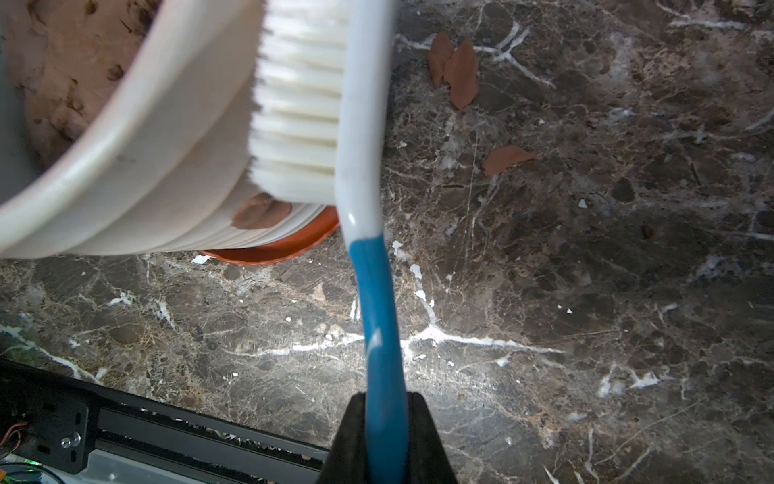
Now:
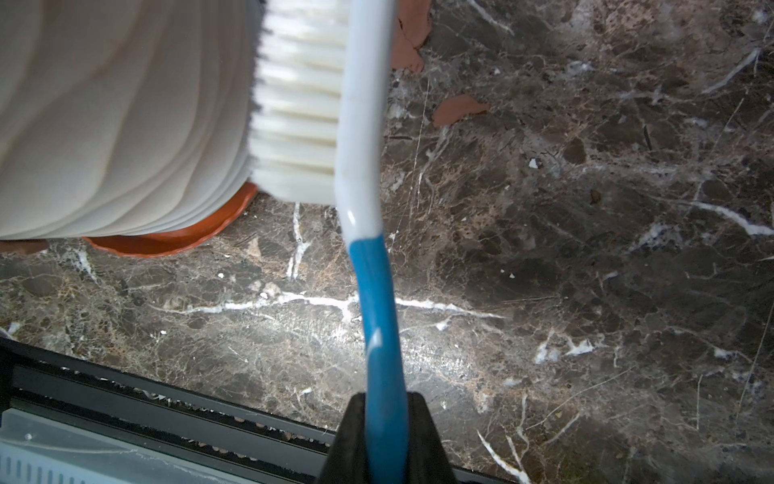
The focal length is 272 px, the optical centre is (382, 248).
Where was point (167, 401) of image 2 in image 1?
[237, 440]
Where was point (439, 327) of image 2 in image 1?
[500, 363]
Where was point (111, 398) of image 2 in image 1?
[186, 438]
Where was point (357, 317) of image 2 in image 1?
[418, 355]
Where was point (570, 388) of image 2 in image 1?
[637, 422]
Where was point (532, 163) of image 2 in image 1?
[582, 204]
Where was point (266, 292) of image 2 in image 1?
[331, 333]
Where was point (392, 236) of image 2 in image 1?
[449, 277]
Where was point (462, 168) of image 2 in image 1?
[513, 211]
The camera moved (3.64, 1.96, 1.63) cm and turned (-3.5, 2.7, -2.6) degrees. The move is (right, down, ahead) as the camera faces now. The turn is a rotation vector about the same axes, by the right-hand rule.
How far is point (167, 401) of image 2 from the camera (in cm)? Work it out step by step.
Match in image 1: (237, 440)
Lens distortion: small, but non-square pixels can throw off triangulation
Depth: about 24.2 cm
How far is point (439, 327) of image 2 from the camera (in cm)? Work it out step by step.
Match in image 1: (500, 363)
Lens distortion: small
With the camera's turn undone = (500, 363) rotated by (3.5, -2.7, 2.6) degrees = (478, 347)
Shift in x = 478 - 439 = 39 px
Pixels from centre = 478 - 382 = 96 px
Depth = (focal length * move right - pixels from centre * move ahead) / shift = (272 * 3.64 - 96 * 1.63) / 39 = (990.08 - 156.48) / 39 = 833.6 / 39 = 21.4 cm
